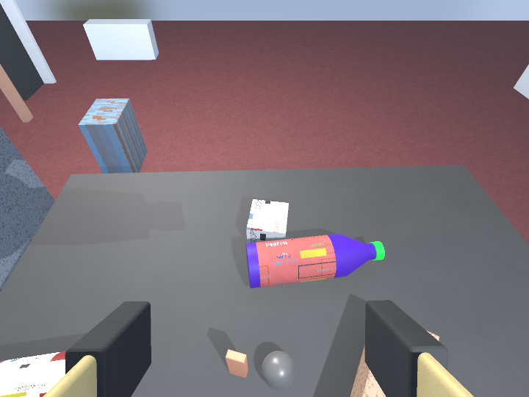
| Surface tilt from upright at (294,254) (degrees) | 73 degrees |
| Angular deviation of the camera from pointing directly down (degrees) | 43 degrees |
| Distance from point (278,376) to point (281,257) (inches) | 5.9 inches |
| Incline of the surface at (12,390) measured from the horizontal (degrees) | 17 degrees |
